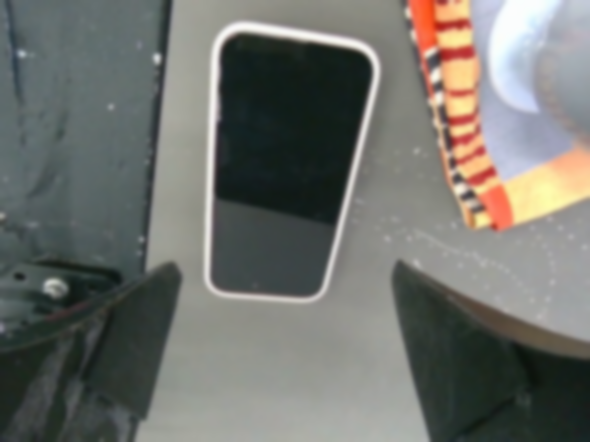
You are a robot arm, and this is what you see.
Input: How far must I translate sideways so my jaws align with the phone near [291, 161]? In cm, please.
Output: right by 0.2
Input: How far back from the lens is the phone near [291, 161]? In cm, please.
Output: 18.5
